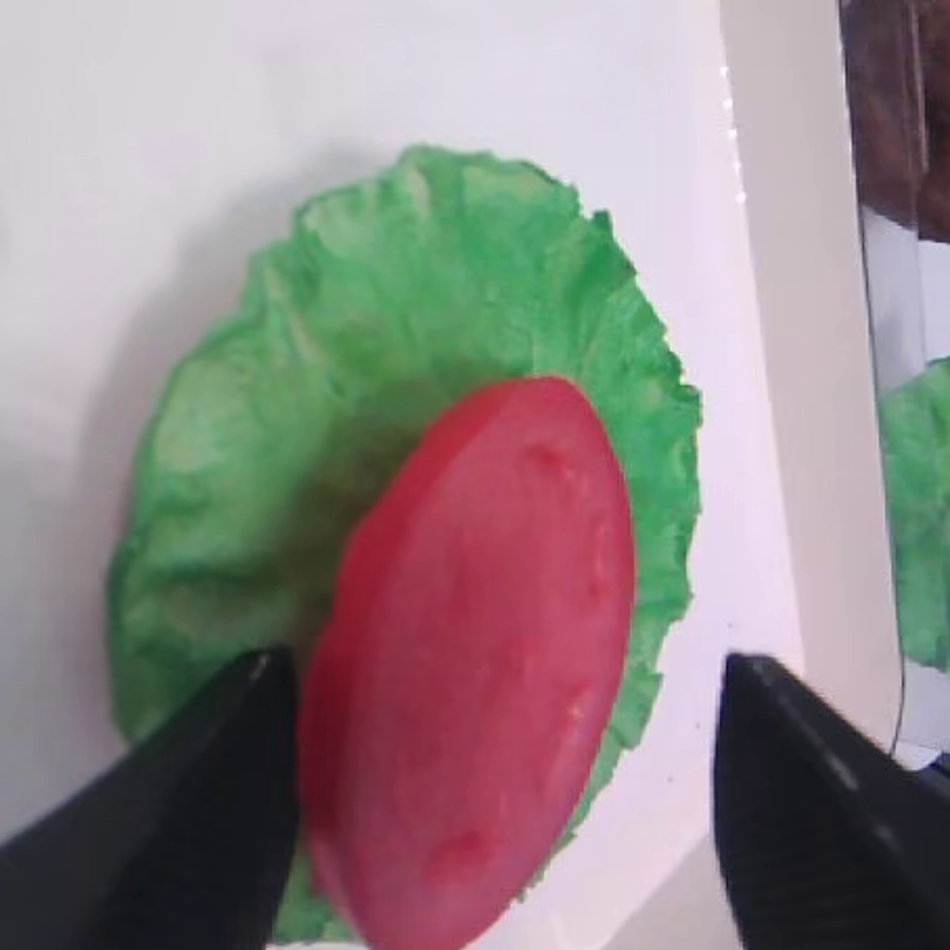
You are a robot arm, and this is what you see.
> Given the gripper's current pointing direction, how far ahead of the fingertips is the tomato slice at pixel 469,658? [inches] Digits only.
0.6
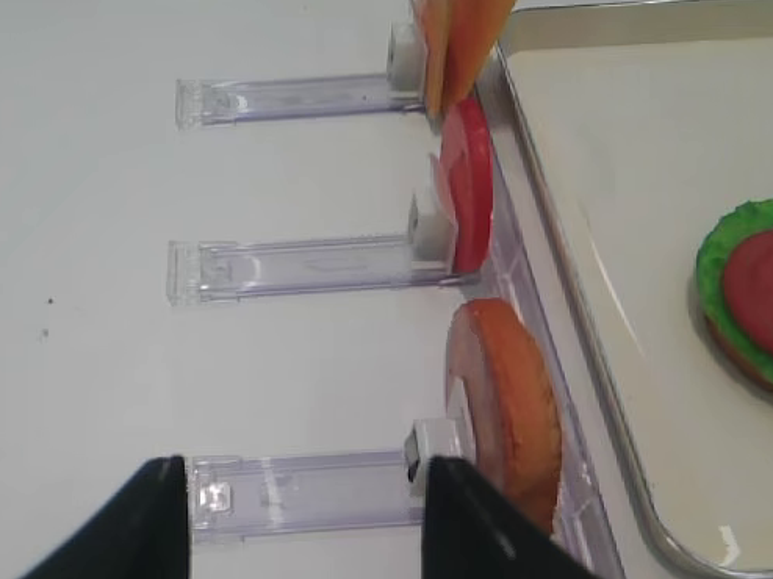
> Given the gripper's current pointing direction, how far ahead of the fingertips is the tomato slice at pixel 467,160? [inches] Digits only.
9.5
